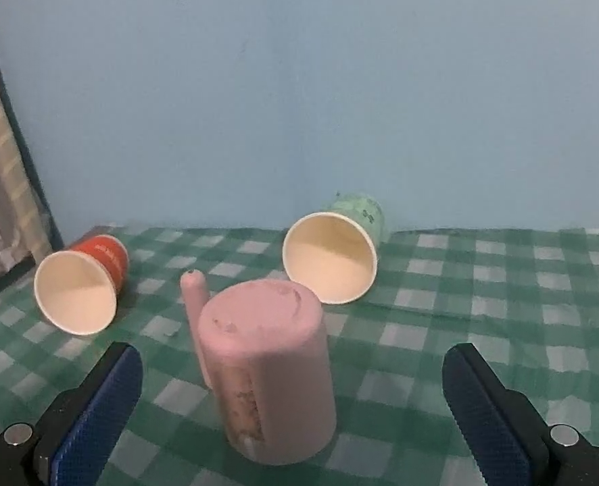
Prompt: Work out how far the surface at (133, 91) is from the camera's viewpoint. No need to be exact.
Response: around 0.52m

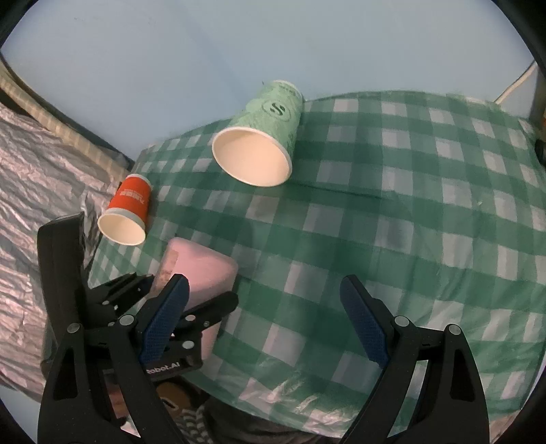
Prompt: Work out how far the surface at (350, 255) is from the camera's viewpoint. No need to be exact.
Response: around 0.17m

